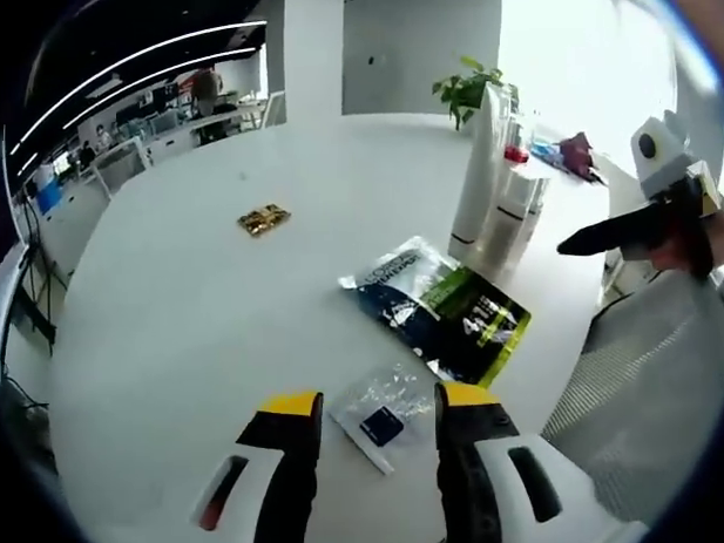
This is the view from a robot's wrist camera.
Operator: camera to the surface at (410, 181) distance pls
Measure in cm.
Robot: The estimated depth of the surface at (410, 181) from the camera is 42.1 centimeters.
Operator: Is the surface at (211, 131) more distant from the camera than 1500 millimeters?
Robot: yes
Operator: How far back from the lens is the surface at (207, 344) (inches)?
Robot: The distance between the lens and the surface at (207, 344) is 7.1 inches.
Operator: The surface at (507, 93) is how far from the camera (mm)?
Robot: The camera sees the surface at (507, 93) at a depth of 150 millimeters.
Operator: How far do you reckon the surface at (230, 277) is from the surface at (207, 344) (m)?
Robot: The distance of the surface at (230, 277) from the surface at (207, 344) is about 0.083 meters.
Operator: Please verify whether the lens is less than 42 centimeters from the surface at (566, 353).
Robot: yes
